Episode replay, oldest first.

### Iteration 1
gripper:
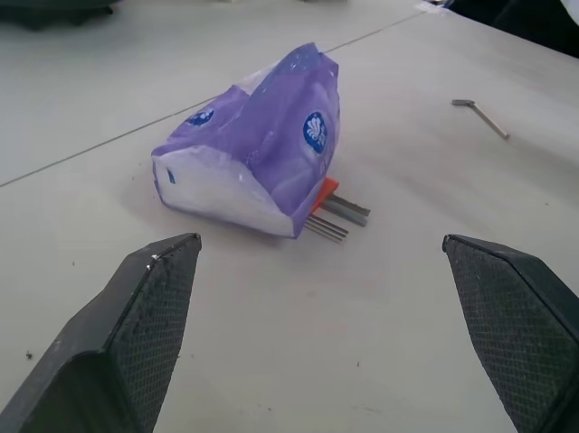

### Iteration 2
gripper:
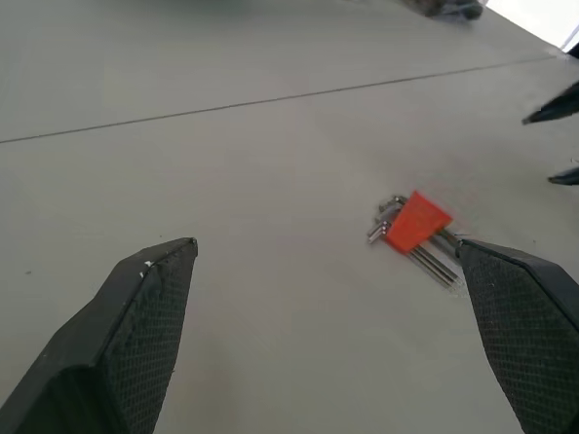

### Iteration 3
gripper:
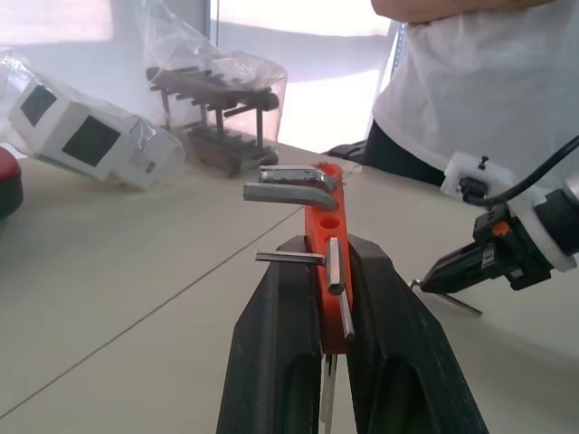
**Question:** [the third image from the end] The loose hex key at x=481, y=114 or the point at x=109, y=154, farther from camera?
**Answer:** The loose hex key at x=481, y=114.

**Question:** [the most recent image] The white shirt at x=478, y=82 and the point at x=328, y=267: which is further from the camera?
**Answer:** The white shirt at x=478, y=82.

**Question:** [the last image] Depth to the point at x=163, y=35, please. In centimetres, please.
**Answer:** Roughly 53.4 cm.

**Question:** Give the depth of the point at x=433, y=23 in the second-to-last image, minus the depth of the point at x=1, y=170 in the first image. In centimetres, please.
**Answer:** 30.5 cm.

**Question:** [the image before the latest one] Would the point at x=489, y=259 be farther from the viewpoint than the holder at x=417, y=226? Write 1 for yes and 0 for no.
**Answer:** 0

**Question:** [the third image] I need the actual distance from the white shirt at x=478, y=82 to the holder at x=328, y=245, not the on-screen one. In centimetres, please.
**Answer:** Roughly 57.0 cm.

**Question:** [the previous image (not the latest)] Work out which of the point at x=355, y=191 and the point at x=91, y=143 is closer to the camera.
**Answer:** The point at x=91, y=143.

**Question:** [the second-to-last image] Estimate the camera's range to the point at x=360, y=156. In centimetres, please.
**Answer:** Roughly 26.3 cm.

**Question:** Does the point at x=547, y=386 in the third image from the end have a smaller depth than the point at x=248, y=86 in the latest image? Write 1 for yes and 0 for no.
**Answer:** 1

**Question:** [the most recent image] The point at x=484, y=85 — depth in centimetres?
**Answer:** Roughly 52.5 cm.

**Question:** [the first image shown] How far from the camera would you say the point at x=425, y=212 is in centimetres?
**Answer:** Roughly 25.5 cm.

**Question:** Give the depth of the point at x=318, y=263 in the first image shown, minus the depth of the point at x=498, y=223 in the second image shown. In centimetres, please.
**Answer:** -4.3 cm.

